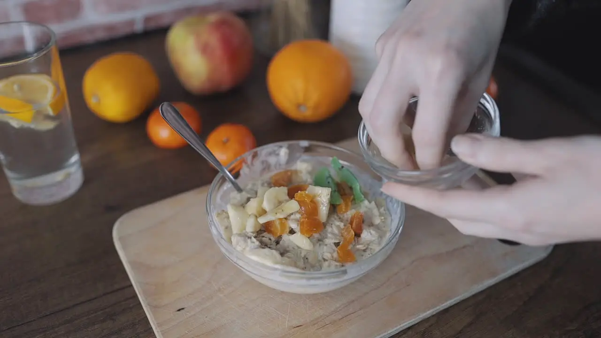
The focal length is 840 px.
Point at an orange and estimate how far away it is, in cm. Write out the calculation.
Location: (309, 80)
Edge pixels: (266, 83), (352, 77)
Size in pixels = √((352 − 266)² + (83 − 77)²) = 86 px
Physical size ≈ 7.8 cm
Distance from the camera = focal length × physical size ÷ size in pixels = 840 × 7.8 ÷ 86 = 76.2 cm
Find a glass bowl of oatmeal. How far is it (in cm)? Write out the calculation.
Location: (304, 216)
Edge pixels: (206, 205), (401, 227)
Size in pixels = √((401 − 206)² + (227 − 205)²) = 196 px
Physical size ≈ 15.1 cm
Distance from the camera = focal length × physical size ÷ size in pixels = 840 × 15.1 ÷ 196 = 64.7 cm
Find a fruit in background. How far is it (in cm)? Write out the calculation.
Location: (210, 51)
Edge pixels: (167, 55), (253, 49)
Size in pixels = √((253 − 167)² + (55 − 49)²) = 86 px
Physical size ≈ 8.3 cm
Distance from the camera = focal length × physical size ÷ size in pixels = 840 × 8.3 ÷ 86 = 81.1 cm
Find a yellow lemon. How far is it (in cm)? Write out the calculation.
Location: (120, 87)
Edge pixels: (83, 98), (157, 75)
Size in pixels = √((157 − 83)² + (98 − 75)²) = 77 px
Physical size ≈ 7.1 cm
Distance from the camera = focal length × physical size ÷ size in pixels = 840 × 7.1 ÷ 77 = 77.5 cm
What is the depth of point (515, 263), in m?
0.668
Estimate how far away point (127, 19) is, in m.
0.918
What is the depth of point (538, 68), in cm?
86.4
